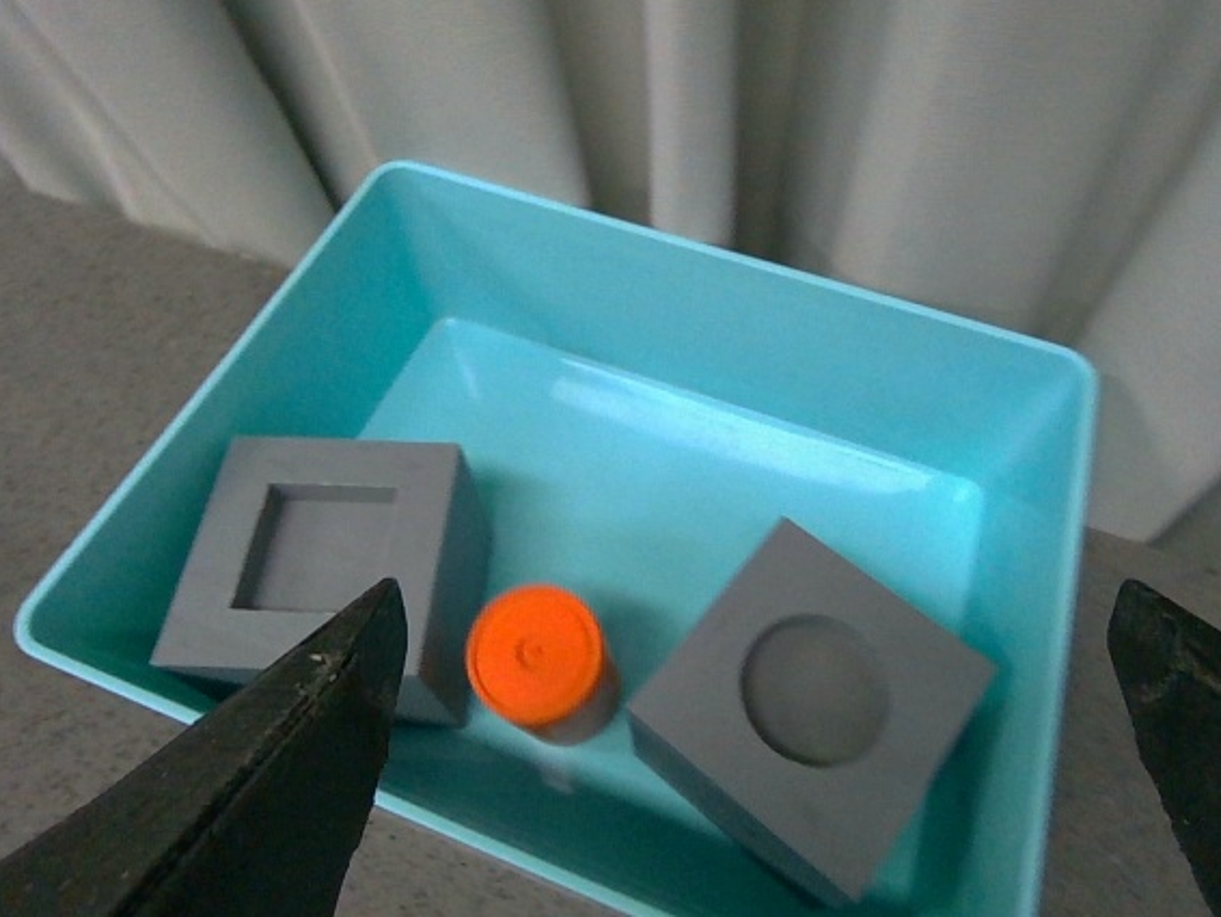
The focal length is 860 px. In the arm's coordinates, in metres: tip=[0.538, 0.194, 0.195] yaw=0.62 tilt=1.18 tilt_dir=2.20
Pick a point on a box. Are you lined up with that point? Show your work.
Box: pixel (652, 398)
Where the gripper would land, going straight down: (697, 912)
Gap right in the picture ≈ -0.021 m
Gap up in the picture ≈ 0.227 m
Picture right, in the arm's axes = (cos(yaw), sin(yaw)) = (cos(0.62), sin(0.62)) = (0.814, 0.581)
Picture up, in the arm's axes = (-sin(yaw), cos(yaw)) = (-0.581, 0.814)
Move = gap right · picture right + gap up · picture up = -0.021 · (0.814, 0.581) + 0.227 · (-0.581, 0.814) = (-0.149, 0.173) m
New position = tip + move = (0.538, 0.194) + (-0.149, 0.173) = (0.389, 0.367) m
Length of the move = √((-0.149)² + 0.173²) = 0.228 m
Lined up (within 0.02 m)? 0.228 ≥ 0.02, so no
